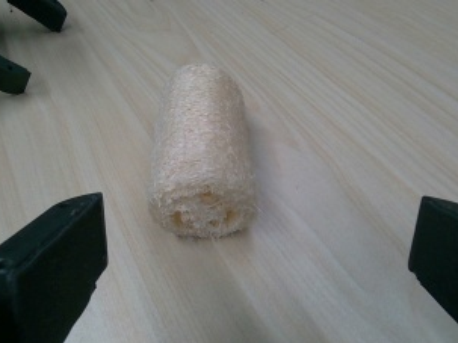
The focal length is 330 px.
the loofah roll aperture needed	43 mm
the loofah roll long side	87 mm
